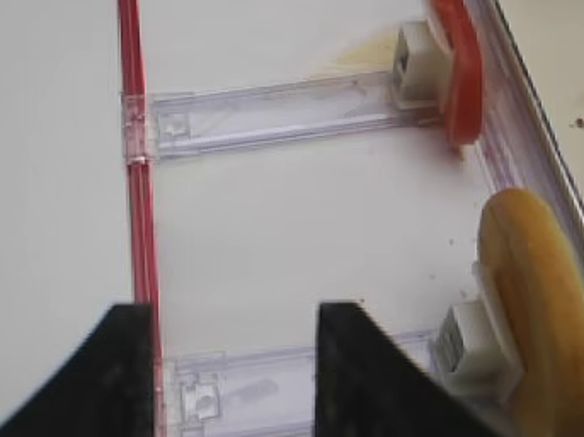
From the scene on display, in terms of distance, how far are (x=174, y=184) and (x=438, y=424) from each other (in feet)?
1.026

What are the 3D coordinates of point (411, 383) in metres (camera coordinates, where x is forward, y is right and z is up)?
(0.094, 0.013, -0.018)

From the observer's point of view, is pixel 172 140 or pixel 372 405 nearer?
pixel 372 405

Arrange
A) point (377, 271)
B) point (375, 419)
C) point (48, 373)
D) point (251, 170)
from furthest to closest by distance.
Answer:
point (251, 170), point (377, 271), point (48, 373), point (375, 419)

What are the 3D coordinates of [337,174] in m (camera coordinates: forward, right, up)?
(0.390, 0.021, 0.021)

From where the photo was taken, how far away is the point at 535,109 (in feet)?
1.278

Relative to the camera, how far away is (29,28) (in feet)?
1.443

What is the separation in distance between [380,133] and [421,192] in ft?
0.123

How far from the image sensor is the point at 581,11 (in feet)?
1.440

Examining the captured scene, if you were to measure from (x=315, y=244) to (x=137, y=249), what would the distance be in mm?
80

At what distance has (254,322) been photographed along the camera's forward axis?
0.354 metres

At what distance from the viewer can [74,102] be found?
1.355ft

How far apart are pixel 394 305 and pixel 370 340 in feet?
0.841

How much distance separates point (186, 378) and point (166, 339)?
1.9cm

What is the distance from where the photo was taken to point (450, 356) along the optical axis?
0.325 metres

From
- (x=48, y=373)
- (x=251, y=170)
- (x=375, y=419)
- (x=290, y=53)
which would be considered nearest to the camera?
(x=375, y=419)

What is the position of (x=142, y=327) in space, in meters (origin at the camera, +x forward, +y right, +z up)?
(0.107, -0.019, -0.014)

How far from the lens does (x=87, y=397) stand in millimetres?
88

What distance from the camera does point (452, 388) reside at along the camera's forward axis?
0.334 metres

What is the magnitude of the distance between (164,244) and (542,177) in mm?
173

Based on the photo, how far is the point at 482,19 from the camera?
435 mm

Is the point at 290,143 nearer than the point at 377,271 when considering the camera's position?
No

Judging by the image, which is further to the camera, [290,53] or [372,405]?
[290,53]
